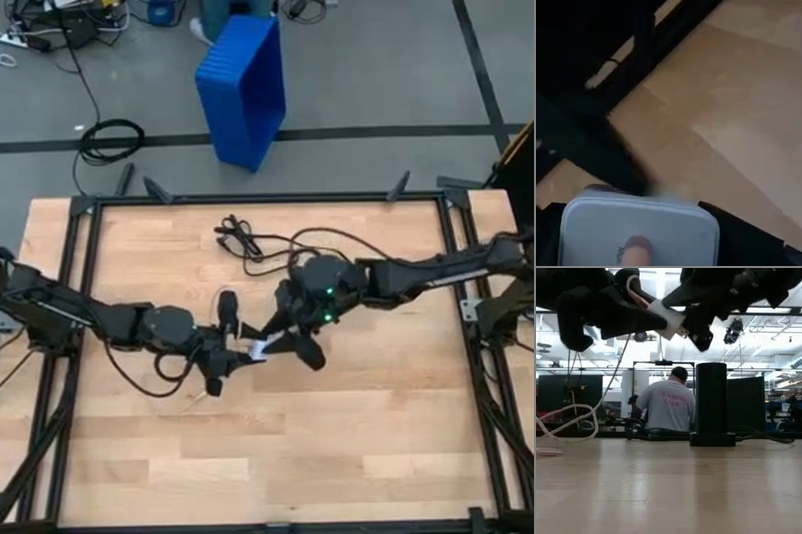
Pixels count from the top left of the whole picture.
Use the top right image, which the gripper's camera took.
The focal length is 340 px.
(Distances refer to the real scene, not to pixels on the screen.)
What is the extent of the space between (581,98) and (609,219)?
0.221 ft

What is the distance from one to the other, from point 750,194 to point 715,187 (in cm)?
3.6

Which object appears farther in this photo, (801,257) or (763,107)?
(763,107)

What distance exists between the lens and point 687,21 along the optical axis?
60.6 centimetres

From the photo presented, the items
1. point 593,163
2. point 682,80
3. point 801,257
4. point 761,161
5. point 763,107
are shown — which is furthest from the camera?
point 682,80

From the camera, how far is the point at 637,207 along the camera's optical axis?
0.272 ft

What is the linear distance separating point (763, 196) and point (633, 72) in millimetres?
373

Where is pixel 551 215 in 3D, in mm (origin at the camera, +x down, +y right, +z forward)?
(22, -32, 87)

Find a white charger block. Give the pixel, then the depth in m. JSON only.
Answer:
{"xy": [682, 255], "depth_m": 0.084}

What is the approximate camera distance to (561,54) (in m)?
0.130

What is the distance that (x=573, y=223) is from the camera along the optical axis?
79mm

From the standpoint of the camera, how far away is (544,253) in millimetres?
69

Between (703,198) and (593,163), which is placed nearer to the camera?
(593,163)

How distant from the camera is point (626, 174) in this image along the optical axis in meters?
0.096

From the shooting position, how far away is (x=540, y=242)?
0.070m

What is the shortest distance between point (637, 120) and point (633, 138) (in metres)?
0.035

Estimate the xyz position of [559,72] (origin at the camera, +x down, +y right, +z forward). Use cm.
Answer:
(-2.4, -4.3, 13.0)

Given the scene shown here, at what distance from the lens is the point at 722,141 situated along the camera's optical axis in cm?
37.5
